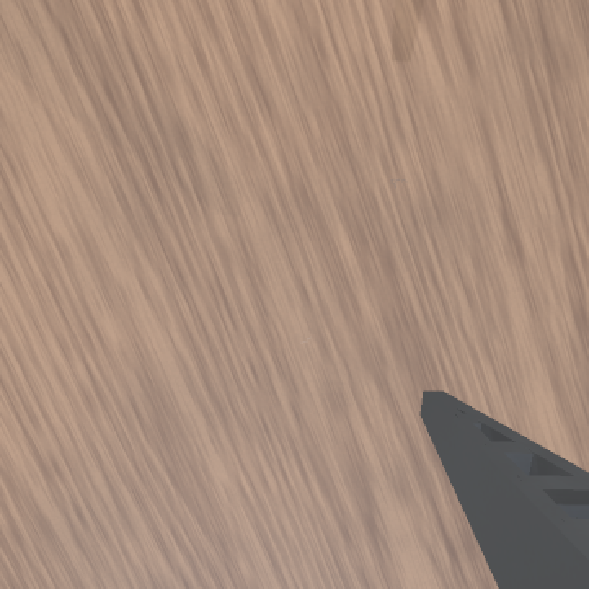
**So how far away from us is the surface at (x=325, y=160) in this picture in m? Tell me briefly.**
The depth of the surface at (x=325, y=160) is 0.157 meters.

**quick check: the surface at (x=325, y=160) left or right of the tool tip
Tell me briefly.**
To bring the tool in line with the surface at (x=325, y=160), nudge it right.

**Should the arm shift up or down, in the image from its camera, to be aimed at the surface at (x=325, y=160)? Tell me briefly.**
Going by the hand-eye camera, the hand must shift toward the surface at (x=325, y=160) up.

